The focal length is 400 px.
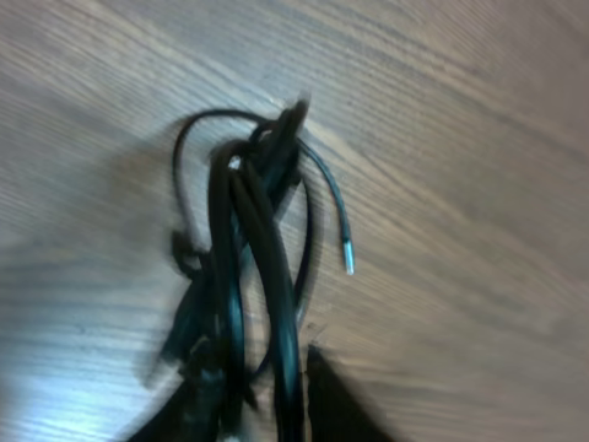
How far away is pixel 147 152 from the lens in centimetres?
27.5

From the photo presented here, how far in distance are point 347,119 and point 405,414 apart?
286mm

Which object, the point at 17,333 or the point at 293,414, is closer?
the point at 293,414

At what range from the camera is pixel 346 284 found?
34.9 centimetres

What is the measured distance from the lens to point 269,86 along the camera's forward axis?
301mm

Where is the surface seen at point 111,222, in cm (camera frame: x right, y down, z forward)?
(-12.8, 0.1, 27.1)

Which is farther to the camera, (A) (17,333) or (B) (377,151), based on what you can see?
(B) (377,151)

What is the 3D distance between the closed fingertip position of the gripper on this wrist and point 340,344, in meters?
0.275

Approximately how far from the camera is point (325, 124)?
0.323 m

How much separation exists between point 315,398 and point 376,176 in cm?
29.5

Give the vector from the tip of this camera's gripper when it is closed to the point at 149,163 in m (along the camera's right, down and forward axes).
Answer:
(-0.096, -0.074, 0.181)

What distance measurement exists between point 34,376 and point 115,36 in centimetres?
24.0

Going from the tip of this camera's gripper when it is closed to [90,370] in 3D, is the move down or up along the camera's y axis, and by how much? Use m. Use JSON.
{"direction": "down", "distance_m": 0.074}

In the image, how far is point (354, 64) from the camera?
1.066 feet

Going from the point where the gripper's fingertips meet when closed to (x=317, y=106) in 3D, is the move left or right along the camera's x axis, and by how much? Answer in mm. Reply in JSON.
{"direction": "right", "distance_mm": 24}

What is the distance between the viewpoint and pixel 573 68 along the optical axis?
0.416 meters

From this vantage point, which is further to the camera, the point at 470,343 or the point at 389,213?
the point at 470,343

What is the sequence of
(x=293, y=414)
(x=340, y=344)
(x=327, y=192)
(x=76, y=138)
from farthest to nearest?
(x=340, y=344), (x=327, y=192), (x=76, y=138), (x=293, y=414)

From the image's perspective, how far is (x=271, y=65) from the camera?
0.300 m

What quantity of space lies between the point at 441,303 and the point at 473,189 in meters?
0.113

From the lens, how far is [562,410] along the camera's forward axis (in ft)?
1.581

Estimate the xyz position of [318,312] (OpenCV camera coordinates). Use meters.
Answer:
(0.020, 0.078, 0.342)

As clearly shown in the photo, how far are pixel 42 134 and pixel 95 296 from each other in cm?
11.5

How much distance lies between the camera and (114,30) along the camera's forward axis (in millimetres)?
257

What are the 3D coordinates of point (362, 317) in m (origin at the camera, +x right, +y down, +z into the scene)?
(0.060, 0.086, 0.360)

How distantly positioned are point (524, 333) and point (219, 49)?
418 millimetres

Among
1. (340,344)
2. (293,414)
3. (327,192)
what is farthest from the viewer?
(340,344)
